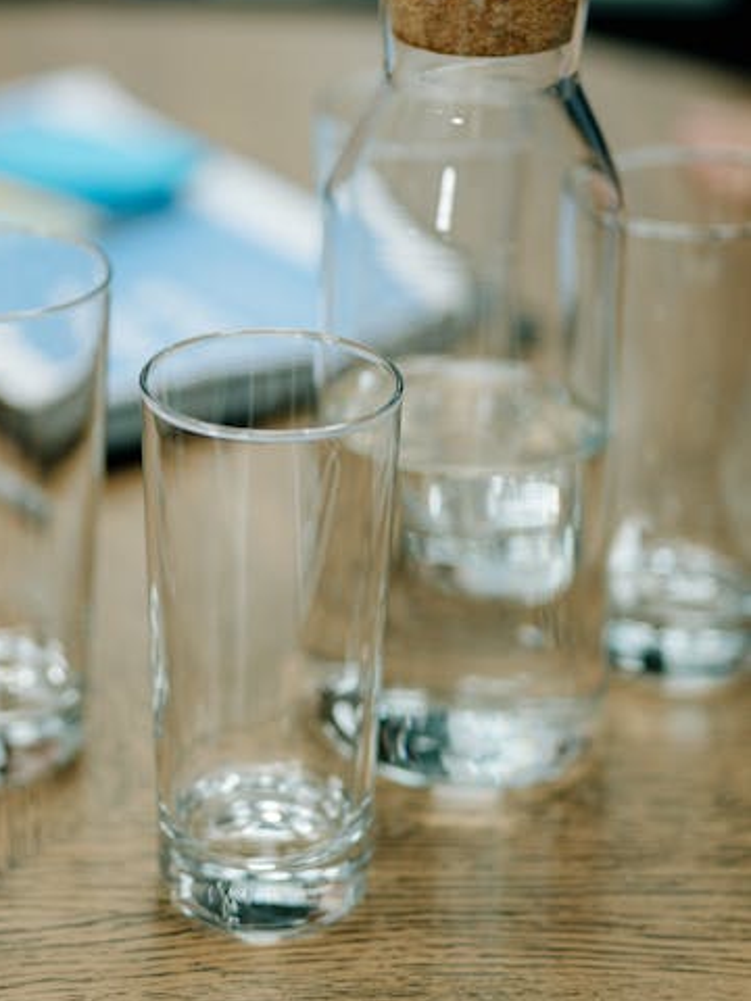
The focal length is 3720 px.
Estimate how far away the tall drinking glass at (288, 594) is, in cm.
99.1
